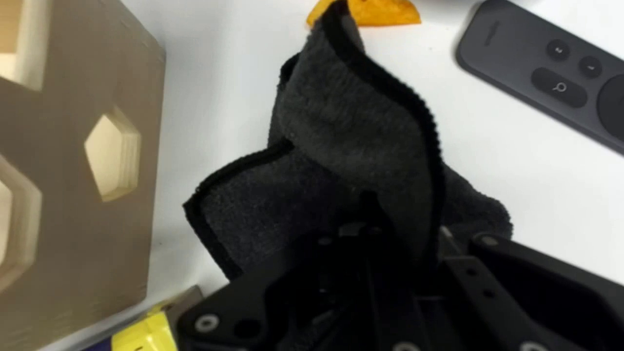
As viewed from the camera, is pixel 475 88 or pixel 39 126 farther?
pixel 475 88

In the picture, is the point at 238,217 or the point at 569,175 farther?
the point at 569,175

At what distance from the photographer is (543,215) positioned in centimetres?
19.8

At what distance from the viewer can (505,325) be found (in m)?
0.075

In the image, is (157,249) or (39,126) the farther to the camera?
(157,249)

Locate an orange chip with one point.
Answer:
(363, 12)

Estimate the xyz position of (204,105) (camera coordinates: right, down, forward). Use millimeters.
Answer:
(-62, -41, 204)

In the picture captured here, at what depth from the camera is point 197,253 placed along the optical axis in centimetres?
19.5

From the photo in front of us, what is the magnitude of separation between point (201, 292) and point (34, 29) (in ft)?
0.453

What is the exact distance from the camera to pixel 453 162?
20.1cm

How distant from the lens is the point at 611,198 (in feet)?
0.650

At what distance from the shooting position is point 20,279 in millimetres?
109

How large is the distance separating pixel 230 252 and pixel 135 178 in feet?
0.225

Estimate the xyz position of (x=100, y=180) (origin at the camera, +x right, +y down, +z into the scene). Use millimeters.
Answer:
(-105, 2, 175)

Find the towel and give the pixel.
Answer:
(360, 122)

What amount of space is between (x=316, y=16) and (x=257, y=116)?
6.7 centimetres

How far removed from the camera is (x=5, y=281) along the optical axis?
0.106m

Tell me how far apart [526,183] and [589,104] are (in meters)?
0.055

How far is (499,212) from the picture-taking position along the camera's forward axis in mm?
150
